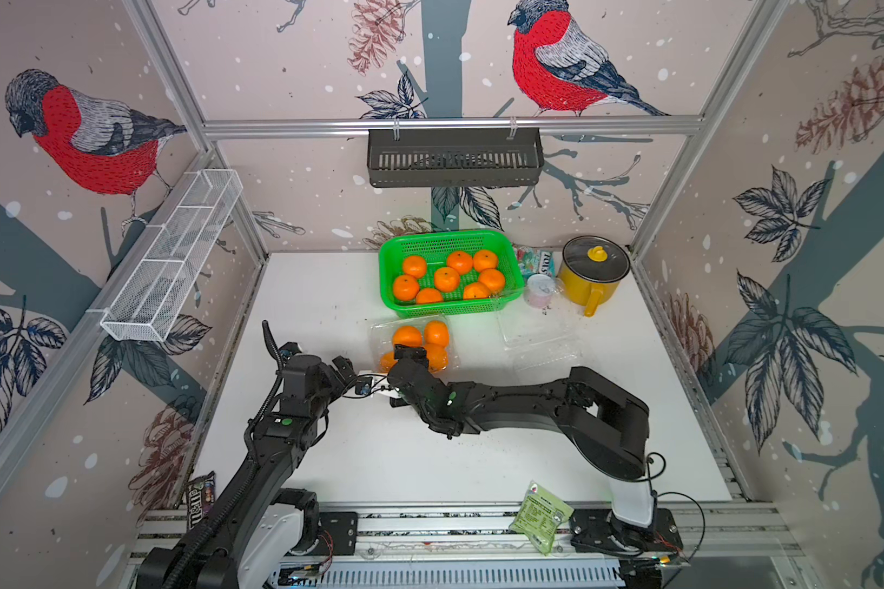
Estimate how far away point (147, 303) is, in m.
0.716
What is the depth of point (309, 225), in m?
1.207
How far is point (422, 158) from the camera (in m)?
1.077
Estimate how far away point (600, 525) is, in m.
0.749
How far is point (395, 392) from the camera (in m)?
0.670
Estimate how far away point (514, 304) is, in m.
1.075
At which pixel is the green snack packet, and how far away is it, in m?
(534, 260), 1.160 m
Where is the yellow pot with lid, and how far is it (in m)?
(592, 267), 1.024 m
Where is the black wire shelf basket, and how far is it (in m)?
(401, 158), 1.078 m
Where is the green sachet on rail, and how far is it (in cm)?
(536, 519), 75.4 cm
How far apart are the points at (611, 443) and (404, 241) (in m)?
0.789
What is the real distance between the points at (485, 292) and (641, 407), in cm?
56.6
